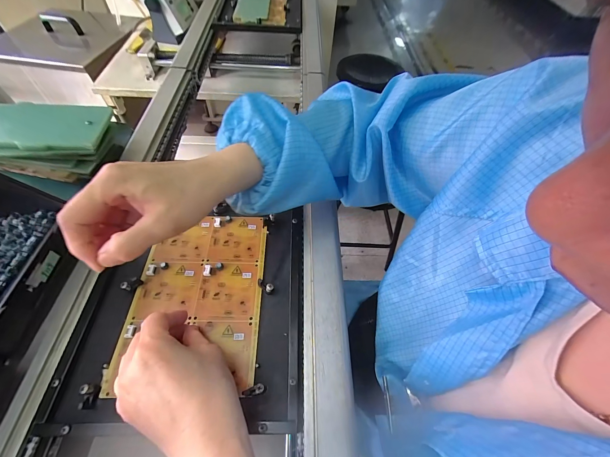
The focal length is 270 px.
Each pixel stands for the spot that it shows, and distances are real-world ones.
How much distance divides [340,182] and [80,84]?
1033 mm

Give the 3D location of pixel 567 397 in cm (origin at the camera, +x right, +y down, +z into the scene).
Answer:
(16.0, 10.3, 16.3)

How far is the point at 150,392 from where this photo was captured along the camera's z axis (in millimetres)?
184

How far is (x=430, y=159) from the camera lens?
26.9cm

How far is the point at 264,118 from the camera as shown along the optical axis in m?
0.254

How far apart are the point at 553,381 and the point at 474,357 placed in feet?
0.151

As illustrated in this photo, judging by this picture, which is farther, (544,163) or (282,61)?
(282,61)

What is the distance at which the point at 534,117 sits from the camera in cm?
18.9

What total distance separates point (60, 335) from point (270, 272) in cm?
22.3

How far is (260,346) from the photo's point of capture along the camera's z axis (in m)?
0.284

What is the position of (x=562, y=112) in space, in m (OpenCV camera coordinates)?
(0.174, -0.078, 0.181)

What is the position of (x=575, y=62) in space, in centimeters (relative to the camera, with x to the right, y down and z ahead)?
(19.2, -11.8, 19.1)

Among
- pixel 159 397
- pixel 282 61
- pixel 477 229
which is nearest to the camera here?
pixel 159 397

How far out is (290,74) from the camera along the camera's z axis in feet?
2.538

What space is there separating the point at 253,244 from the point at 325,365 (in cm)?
16.8

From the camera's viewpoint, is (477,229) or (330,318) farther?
(330,318)

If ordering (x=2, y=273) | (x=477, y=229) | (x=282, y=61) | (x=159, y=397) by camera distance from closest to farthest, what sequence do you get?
(x=159, y=397)
(x=477, y=229)
(x=2, y=273)
(x=282, y=61)

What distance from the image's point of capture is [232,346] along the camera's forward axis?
282mm

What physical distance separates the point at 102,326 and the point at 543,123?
1.422ft

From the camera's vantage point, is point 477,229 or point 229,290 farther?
point 229,290

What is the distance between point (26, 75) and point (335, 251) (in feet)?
4.112

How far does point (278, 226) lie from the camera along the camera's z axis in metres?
0.364

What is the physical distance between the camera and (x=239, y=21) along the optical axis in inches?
28.15
